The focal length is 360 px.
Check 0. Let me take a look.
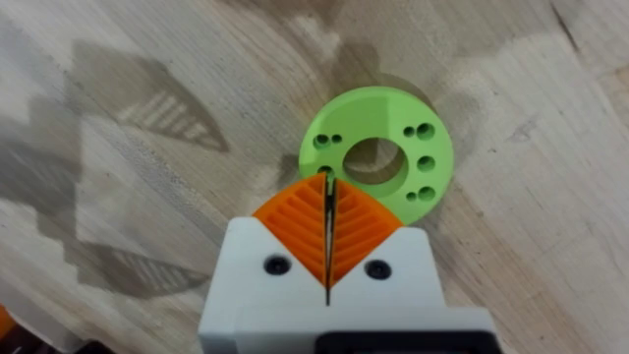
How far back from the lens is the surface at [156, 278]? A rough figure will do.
around 267 mm
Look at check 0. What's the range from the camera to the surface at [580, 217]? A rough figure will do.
around 232 mm
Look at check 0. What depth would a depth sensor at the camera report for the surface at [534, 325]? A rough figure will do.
around 267 mm
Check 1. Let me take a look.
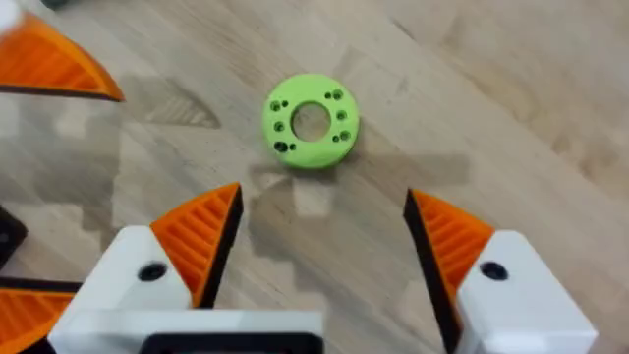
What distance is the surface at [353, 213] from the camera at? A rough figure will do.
around 347 mm
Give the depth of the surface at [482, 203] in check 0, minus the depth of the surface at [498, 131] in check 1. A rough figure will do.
-117 mm
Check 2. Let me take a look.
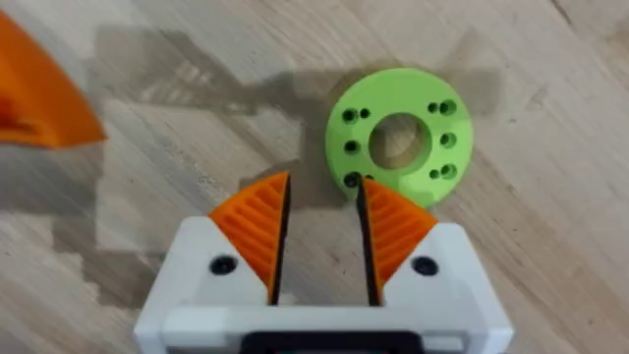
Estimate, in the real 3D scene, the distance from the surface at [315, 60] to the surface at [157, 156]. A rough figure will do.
around 115 mm
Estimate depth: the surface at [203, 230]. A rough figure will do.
around 153 mm
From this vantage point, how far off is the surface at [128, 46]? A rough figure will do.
around 212 mm
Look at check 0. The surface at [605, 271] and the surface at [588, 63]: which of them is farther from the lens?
the surface at [605, 271]
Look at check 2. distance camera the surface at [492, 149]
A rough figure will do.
around 232 mm
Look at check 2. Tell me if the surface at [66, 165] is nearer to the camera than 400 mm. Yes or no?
yes
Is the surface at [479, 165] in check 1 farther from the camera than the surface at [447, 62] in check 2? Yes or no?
yes
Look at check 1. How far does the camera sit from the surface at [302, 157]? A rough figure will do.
around 327 mm
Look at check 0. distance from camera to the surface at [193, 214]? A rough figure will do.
around 244 mm
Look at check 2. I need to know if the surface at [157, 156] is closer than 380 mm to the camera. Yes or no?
yes
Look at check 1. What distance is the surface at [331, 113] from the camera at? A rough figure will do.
around 329 mm
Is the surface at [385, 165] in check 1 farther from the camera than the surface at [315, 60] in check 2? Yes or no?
yes
